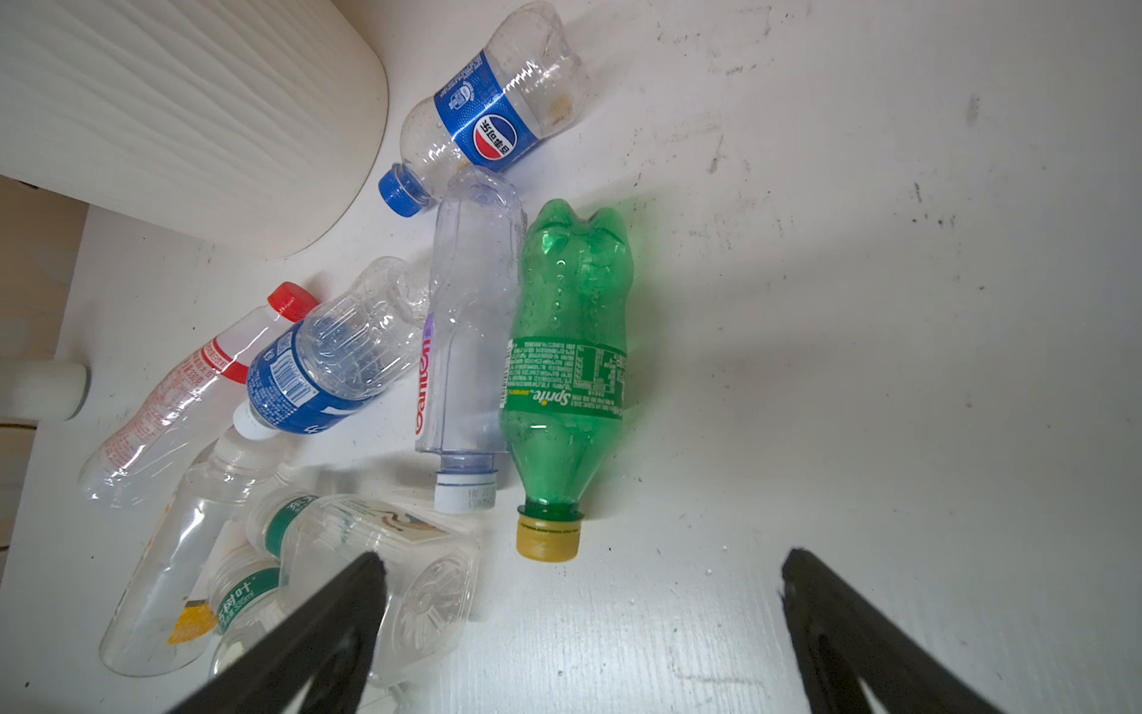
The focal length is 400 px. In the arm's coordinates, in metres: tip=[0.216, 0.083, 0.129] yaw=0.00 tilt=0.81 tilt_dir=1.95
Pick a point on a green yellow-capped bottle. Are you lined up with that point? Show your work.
Green yellow-capped bottle: pixel (565, 345)
Spot straight below the gripper: (667, 516)
Offset right in the image ~ -0.030 m
Offset up in the image ~ 0.071 m
Image right, in the arm's axes = (cos(yaw), sin(yaw)) = (cos(0.00), sin(0.00)) = (1.000, 0.000)
Image up, in the arm's axes = (-sin(yaw), cos(yaw)) = (0.000, 1.000)
Move = offset right * image right + offset up * image up = -0.030 * (1.000, 0.000) + 0.071 * (0.000, 1.000) = (-0.030, 0.071) m
Target = tip + move = (0.216, 0.083) + (-0.030, 0.071) = (0.186, 0.154) m
Length of the move = sqrt((-0.030)**2 + 0.071**2) = 0.077 m
Lined up (within 0.02 m)? 0.077 >= 0.02, so no
